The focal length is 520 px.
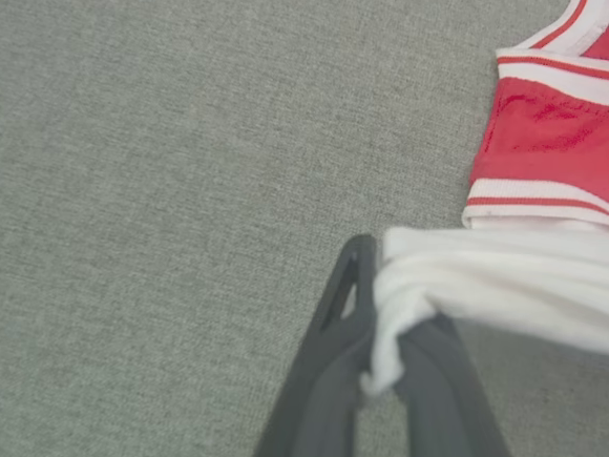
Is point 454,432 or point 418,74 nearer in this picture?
point 454,432

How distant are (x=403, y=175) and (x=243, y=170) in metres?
0.060

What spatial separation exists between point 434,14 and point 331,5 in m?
0.049

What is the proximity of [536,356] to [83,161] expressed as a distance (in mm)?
174

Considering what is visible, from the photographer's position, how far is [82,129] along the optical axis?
20.4 centimetres

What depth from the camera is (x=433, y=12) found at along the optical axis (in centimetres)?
23.8

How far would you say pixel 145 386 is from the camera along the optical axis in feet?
0.540

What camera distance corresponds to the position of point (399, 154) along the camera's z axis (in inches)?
7.83

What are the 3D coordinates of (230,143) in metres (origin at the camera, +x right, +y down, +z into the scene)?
(-0.027, -0.032, 0.200)

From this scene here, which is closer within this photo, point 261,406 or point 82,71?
point 261,406

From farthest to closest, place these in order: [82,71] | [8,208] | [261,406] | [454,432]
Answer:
[82,71]
[8,208]
[261,406]
[454,432]

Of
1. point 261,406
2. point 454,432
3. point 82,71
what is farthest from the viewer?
point 82,71

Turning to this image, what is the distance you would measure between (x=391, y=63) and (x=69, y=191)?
13.4 centimetres

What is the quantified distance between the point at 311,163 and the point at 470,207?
0.203ft

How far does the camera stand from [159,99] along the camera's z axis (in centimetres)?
20.9

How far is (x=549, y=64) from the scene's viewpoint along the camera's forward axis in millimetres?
212

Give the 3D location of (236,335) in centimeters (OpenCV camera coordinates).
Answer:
(-2.1, 3.4, 17.1)

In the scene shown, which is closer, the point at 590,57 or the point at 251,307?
the point at 251,307

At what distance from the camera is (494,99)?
0.211 metres

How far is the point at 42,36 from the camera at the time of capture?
225mm

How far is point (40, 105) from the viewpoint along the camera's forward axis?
0.685 feet

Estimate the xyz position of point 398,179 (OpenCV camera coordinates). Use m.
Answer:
(0.035, -0.019, 0.194)

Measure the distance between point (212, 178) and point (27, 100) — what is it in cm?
7.7
